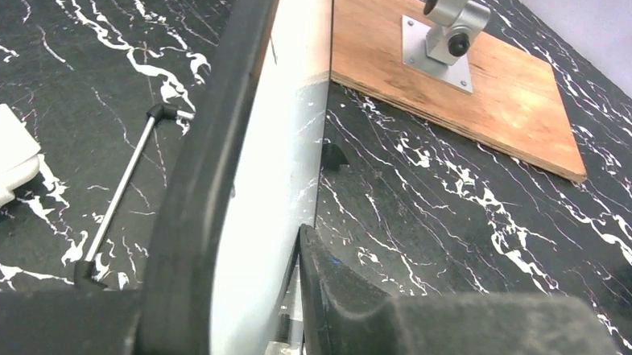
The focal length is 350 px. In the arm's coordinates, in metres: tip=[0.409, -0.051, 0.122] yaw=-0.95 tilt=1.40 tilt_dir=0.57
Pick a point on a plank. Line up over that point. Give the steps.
Plank: pixel (510, 116)
Going straight down, the gripper lands at: (230, 291)
Offset right in the image ≈ 0.332 m
Offset up in the image ≈ 0.241 m
Image right, in the arm's axes = (cos(yaw), sin(yaw)) = (cos(-0.95), sin(-0.95)) = (0.582, -0.813)
Image up, in the arm's axes = (-sin(yaw), cos(yaw)) = (0.813, 0.582)
Move = offset right × image right + offset up × image up = 0.332 × (0.582, -0.813) + 0.241 × (0.813, 0.582) = (0.389, -0.130) m
Goal = tip + move = (0.409, -0.051) + (0.389, -0.130) = (0.798, -0.181) m
Length of the move = √(0.389² + (-0.130)²) = 0.410 m
Lined up before moving (within 0.02 m)? 0.410 ≥ 0.02, so no
